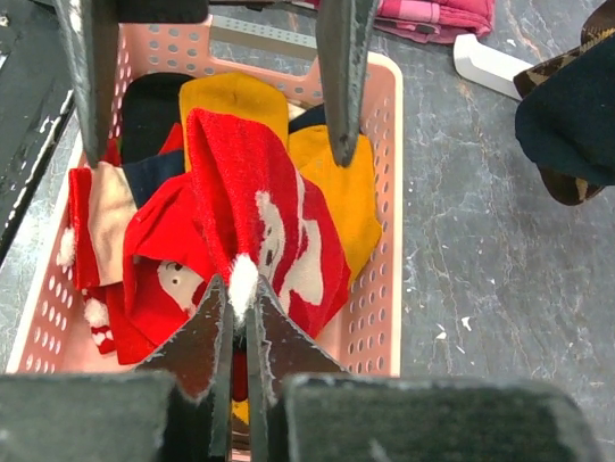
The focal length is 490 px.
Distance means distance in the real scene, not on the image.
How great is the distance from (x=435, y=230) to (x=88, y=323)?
28.8cm

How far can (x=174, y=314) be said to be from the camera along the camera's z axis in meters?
0.302

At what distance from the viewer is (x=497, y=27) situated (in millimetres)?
546

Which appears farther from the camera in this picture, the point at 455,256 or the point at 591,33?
the point at 455,256

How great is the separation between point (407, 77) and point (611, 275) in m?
0.253

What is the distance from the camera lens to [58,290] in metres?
0.280

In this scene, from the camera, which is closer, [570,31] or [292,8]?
[292,8]

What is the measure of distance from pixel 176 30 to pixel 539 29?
16.29 inches

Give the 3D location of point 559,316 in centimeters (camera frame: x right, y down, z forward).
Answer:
(20.7, 7.1, 43.4)

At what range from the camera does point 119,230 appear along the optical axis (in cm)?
30.3

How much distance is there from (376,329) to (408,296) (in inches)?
3.73

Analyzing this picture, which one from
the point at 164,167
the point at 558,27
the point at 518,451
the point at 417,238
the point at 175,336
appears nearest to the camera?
the point at 518,451

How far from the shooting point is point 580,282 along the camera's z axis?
45.3 cm

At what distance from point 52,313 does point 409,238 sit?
0.280 m

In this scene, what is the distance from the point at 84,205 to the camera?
0.913 feet

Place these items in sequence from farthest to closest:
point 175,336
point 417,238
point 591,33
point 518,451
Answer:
point 417,238 > point 591,33 > point 175,336 > point 518,451

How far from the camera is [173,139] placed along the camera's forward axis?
13.64 inches

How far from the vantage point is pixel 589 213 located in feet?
1.590

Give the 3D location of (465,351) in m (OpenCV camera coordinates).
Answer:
(0.121, 0.093, 0.399)

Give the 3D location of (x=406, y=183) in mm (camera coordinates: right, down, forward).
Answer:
(85, -41, 442)

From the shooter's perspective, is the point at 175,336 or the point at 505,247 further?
the point at 505,247

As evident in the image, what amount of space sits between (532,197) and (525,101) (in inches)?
8.35

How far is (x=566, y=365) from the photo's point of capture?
1.374 feet
